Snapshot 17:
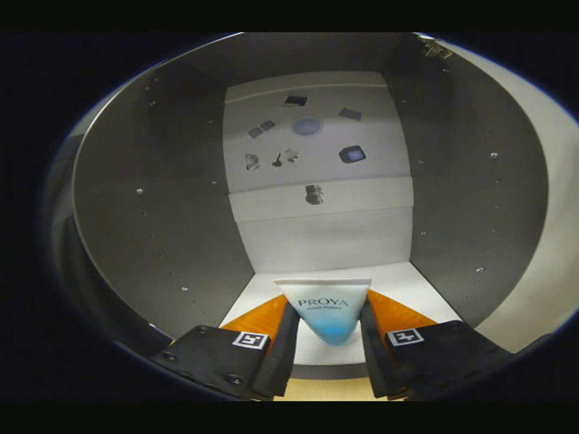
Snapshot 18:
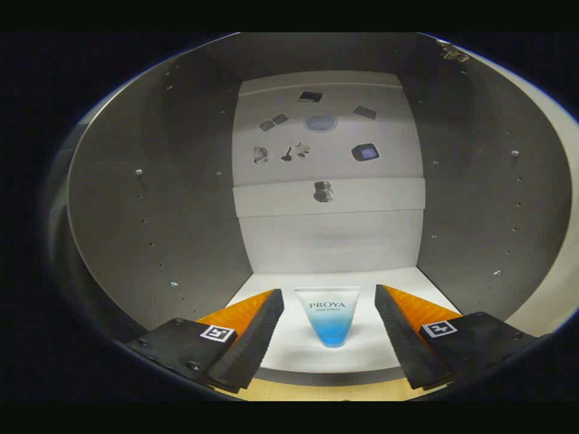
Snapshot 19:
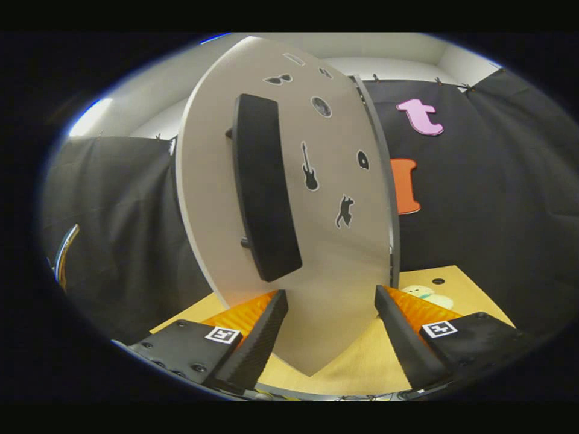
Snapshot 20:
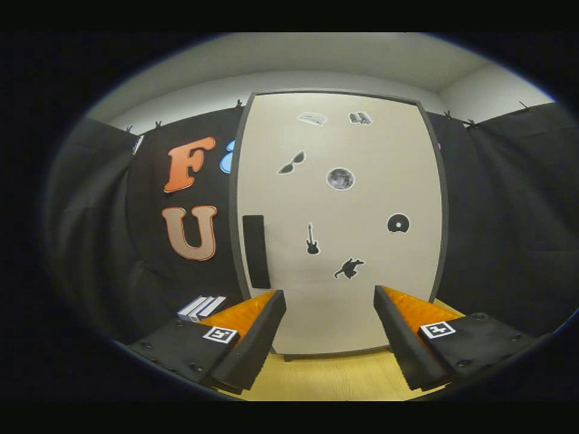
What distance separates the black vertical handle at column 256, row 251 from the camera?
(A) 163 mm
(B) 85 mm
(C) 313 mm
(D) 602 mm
(C) 313 mm
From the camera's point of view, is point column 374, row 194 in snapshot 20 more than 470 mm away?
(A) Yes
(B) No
(B) No
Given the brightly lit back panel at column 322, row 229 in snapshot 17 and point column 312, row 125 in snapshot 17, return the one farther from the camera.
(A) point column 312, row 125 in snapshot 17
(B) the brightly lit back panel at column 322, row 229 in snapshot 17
(B) the brightly lit back panel at column 322, row 229 in snapshot 17
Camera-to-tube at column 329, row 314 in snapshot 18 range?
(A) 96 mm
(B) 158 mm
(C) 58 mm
(B) 158 mm
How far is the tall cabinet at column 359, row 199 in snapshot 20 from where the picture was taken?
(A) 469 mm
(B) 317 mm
(B) 317 mm
